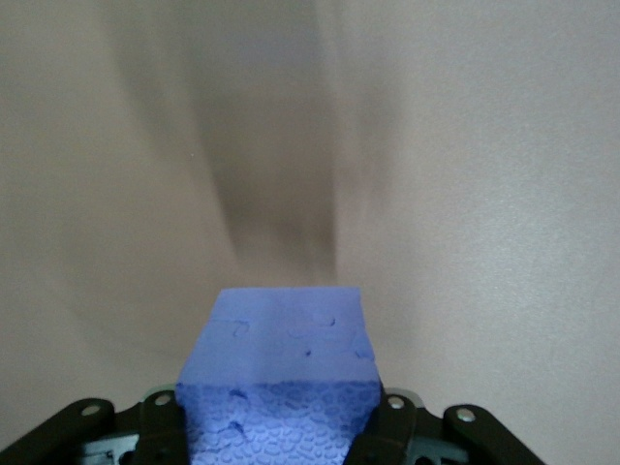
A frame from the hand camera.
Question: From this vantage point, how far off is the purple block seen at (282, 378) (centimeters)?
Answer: It's roughly 10.6 cm from the lens.

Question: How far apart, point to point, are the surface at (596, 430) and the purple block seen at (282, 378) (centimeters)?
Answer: Roughly 23.4 cm in a straight line.

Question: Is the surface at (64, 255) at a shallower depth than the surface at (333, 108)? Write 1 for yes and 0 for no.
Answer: 0

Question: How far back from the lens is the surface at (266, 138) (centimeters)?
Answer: Depth: 20.2 cm.

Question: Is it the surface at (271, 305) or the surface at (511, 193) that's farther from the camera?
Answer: That would be the surface at (511, 193).

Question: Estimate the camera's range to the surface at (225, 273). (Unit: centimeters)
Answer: Approximately 24.5 cm.

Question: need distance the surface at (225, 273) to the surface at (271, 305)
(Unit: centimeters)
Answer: Estimated: 10.9 cm.

